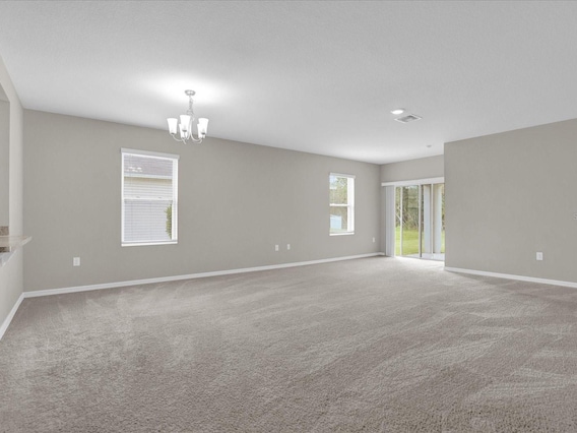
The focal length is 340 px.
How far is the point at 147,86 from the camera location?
12.0 ft

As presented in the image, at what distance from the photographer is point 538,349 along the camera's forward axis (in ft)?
9.07

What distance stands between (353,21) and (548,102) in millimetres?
3236

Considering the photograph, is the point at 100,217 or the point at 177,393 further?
the point at 100,217

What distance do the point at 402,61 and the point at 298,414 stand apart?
9.73 ft

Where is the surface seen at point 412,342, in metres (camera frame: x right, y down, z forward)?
(1.08, 1.09, 2.91)

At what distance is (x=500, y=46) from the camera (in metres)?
2.79

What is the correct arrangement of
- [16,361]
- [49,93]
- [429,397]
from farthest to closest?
[49,93] > [16,361] > [429,397]

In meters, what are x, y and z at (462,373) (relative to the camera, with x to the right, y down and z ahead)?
(1.21, 1.09, 2.34)

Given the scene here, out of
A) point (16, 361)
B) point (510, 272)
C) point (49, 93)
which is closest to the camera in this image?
point (16, 361)

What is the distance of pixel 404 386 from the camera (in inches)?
85.0

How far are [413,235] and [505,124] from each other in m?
3.70

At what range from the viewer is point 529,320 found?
3.49 metres

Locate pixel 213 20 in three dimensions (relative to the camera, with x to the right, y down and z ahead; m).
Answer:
(-0.54, -1.42, 2.43)

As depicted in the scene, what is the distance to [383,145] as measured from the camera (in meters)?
6.72

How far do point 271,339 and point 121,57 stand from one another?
112 inches

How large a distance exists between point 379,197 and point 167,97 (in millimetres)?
6455

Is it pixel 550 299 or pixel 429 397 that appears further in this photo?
pixel 550 299

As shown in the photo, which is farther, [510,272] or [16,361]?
[510,272]

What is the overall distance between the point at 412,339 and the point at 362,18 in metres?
2.63

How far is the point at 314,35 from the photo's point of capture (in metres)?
2.62

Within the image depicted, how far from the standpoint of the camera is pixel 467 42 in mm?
2722

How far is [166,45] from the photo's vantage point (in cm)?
276
